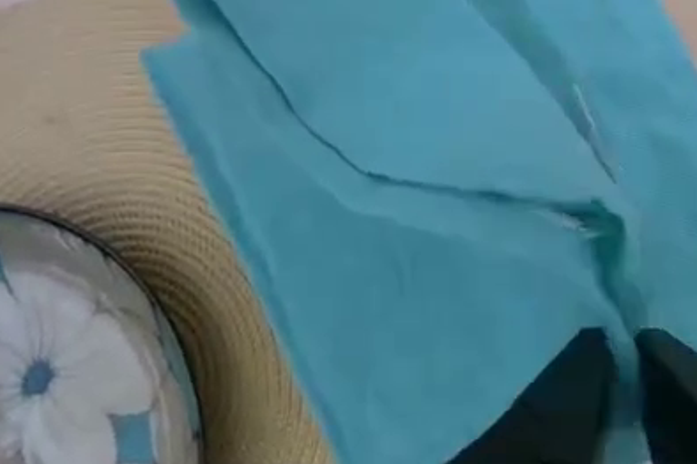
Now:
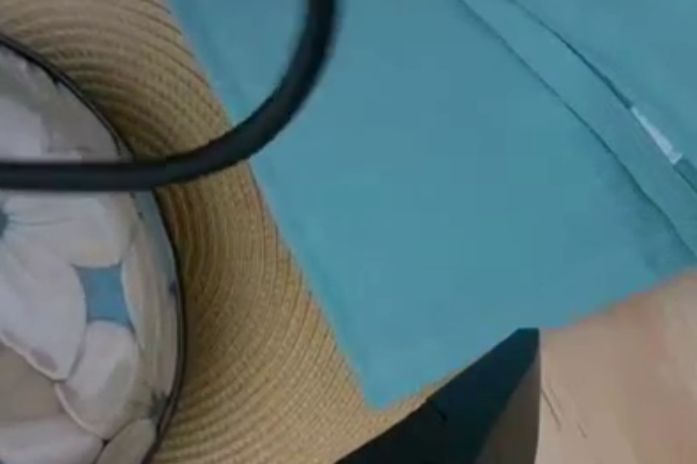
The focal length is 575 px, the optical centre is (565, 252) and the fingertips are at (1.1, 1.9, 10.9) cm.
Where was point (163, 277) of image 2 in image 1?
[188, 422]
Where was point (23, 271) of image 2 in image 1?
[63, 420]
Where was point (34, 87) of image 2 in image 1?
[82, 257]
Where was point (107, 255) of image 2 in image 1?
[137, 402]
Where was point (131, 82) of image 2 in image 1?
[169, 249]
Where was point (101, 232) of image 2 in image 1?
[132, 377]
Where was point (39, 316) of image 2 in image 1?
[75, 461]
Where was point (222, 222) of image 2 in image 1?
[244, 383]
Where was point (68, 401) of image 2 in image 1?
out of view
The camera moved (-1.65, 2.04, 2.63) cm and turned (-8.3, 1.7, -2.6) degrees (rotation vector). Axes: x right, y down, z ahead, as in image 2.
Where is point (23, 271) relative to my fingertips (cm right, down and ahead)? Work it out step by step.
In image 1: (63, 420)
Lens distortion: small
Without the rotation = (63, 420) rotated by (8.3, -1.7, 2.6) degrees = (42, 313)
Shift in y = 313 − 271 = 42 px
Pixels from centre = 313 − 252 = 61 px
Depth = (focal length × move down − pixels from centre × move ahead) / shift = (575 × 2.04 − 61 × 2.63) / 42 = (1173 − 160.43) / 42 = 1012.57 / 42 = 24.1 cm
Right of the camera ≈ -23.0 cm
Down from the camera ≈ 0.8 cm
Offset = (right, down, depth) − fingertips = (-23.0, 0.8, 24.1) − (1.1, 1.9, 10.9) = (-24.1, -1.1, 13.2) cm
Would the fingertips close on that exact spot? no
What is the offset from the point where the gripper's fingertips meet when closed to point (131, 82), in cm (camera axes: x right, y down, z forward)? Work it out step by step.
In image 1: (169, 249)
Lens distortion: small
Without the rotation = (169, 249) rotated by (8.3, -1.7, 2.6) degrees = (140, 145)
Shift in y = 145 − 82 = 63 px
Pixels from centre = 145 − 252 = -107 px
Depth = (focal length × move down − pixels from centre × move ahead) / shift = (575 × 2.04 − (-107) × 2.63) / 63 = (1173 − (-281.41)) / 63 = 1454.41 / 63 = 23.1 cm
Right of the camera ≈ -17.7 cm
Down from the camera ≈ -6.9 cm
Offset = (right, down, depth) − fingertips = (-17.7, -6.9, 23.1) − (1.1, 1.9, 10.9) = (-18.8, -8.8, 12.2) cm
Would the fingertips close on that exact spot? no
